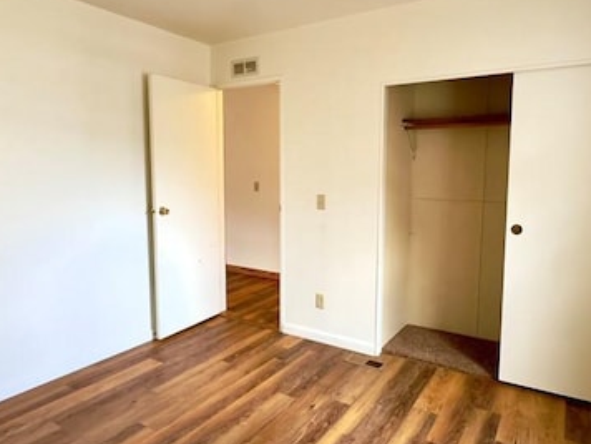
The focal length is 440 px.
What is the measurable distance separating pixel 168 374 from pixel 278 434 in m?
0.97

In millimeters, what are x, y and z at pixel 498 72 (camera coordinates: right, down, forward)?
(1168, -857, 2470)

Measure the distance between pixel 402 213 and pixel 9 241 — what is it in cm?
260

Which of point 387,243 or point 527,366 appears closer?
point 527,366

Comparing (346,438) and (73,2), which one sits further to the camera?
(73,2)

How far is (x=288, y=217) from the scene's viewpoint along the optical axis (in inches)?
134

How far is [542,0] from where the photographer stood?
2303 millimetres

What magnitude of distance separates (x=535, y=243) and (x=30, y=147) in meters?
2.94

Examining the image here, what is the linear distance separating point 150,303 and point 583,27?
10.7ft

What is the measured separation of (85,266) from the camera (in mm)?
2886

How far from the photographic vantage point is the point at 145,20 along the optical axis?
3.07 m

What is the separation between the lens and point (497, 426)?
88.6 inches

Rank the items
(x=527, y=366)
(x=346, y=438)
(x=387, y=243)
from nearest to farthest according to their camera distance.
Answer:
(x=346, y=438), (x=527, y=366), (x=387, y=243)

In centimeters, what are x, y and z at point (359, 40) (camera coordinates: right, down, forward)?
(43, -122, 291)

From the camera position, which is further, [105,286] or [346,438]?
[105,286]

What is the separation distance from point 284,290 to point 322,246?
1.70 feet

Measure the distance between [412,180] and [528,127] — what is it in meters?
1.18

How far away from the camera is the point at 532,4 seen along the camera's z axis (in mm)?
2331

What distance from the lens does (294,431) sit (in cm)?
222

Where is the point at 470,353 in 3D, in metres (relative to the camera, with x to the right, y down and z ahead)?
(1.25, 0.93, 3.10)

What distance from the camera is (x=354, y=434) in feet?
7.20

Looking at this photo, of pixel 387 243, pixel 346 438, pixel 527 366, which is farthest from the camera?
pixel 387 243

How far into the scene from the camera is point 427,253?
3.53 meters
